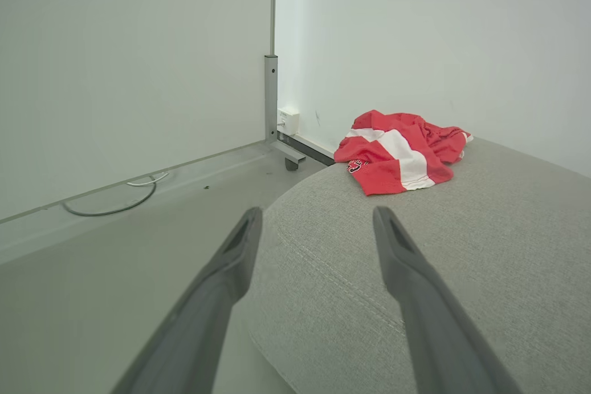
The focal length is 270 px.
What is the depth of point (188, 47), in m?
0.679
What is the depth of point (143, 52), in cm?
61.4
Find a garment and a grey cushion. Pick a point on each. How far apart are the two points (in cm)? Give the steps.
Garment: at (396, 148), depth ≈ 37.2 cm
Grey cushion: at (550, 249), depth ≈ 26.8 cm
Difference across the image ≈ 17.7 cm
Depth difference = 37.2 - 26.8 = 10.4 cm
Distance = sqrt(difference across the image^2 + depth difference^2) = sqrt(17.7^2 + 10.4^2) = 20.5 cm
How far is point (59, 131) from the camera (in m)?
0.562
